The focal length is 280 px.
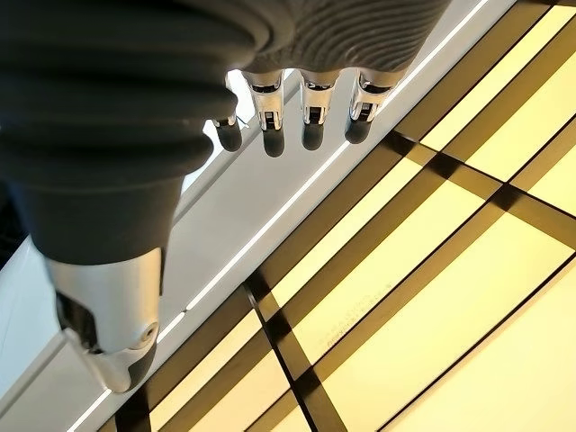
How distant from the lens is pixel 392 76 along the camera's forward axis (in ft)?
0.33

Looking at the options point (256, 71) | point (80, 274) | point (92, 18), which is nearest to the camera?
point (92, 18)

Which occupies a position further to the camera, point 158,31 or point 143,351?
point 143,351

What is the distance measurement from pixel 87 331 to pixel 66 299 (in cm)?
1.1

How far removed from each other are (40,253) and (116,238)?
1.8cm

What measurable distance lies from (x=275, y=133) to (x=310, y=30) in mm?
101

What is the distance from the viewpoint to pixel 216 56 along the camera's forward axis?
0.05 m

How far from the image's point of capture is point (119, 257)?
65mm

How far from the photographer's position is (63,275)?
65 mm

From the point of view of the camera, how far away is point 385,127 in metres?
0.99

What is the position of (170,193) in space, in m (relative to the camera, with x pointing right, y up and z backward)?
(-0.023, 0.008, -0.064)

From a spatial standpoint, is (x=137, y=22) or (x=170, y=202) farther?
(x=170, y=202)

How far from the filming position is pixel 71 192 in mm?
53

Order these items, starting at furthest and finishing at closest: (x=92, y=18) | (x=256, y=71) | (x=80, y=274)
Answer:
(x=256, y=71) → (x=80, y=274) → (x=92, y=18)

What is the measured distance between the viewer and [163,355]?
1149 millimetres

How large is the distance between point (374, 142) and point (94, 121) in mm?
1068

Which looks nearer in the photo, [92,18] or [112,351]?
[92,18]

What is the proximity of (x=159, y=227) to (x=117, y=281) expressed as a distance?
0.054 ft

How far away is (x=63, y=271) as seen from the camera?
65 millimetres

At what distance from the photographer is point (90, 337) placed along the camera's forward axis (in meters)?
0.07

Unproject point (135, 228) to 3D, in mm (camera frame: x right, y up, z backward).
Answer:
(-31, 0, -63)

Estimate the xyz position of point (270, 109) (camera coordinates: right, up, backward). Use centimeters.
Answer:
(-0.2, 6.3, -14.9)
